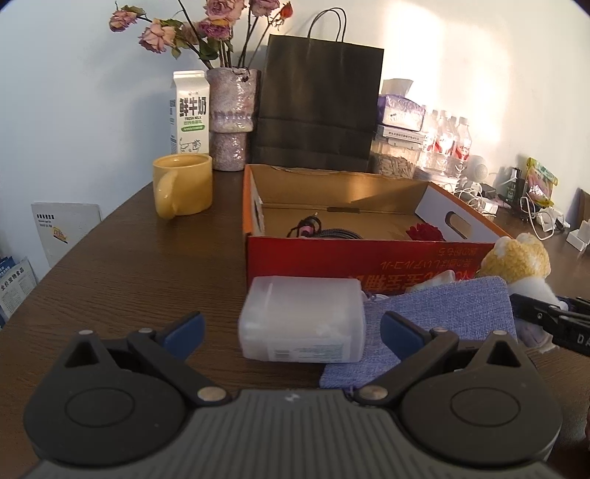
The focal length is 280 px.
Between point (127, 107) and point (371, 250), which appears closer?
point (371, 250)

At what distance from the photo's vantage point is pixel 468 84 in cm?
56.7

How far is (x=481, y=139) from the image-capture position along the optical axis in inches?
25.40

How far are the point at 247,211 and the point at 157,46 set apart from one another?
0.416 m

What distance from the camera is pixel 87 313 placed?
20.3cm

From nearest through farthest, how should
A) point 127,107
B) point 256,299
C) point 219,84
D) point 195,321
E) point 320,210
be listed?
1. point 195,321
2. point 256,299
3. point 320,210
4. point 219,84
5. point 127,107

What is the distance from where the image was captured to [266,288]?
20.0cm

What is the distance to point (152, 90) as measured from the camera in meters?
0.596

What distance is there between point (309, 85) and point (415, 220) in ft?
1.170

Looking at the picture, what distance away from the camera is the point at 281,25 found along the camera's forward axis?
51.7 centimetres

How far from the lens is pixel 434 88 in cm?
58.6

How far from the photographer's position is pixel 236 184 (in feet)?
1.754

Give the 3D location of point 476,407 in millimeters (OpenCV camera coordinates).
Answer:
(43, 38, 45)

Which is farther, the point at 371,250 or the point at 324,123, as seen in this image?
the point at 324,123

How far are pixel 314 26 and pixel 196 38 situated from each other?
0.938ft

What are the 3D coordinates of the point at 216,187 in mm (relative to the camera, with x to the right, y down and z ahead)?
(-149, -113, 512)

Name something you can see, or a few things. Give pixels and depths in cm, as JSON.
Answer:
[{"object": "frosted plastic case", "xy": [302, 324], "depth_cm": 17.3}]

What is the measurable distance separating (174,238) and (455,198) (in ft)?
1.408
